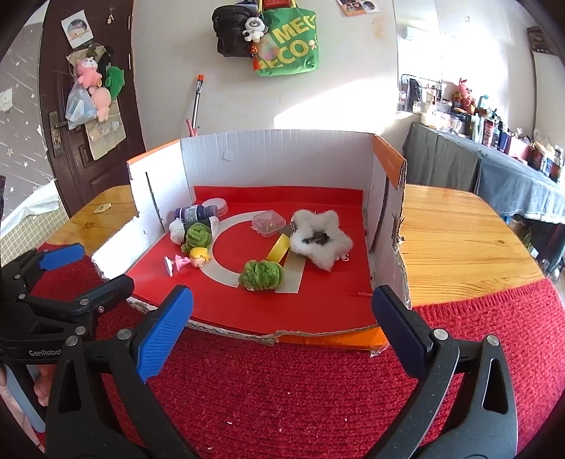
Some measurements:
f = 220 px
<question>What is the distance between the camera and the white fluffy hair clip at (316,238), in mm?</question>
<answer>Depth: 210 millimetres.</answer>
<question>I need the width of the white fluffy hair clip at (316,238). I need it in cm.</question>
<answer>I'd say 6.4 centimetres.</answer>
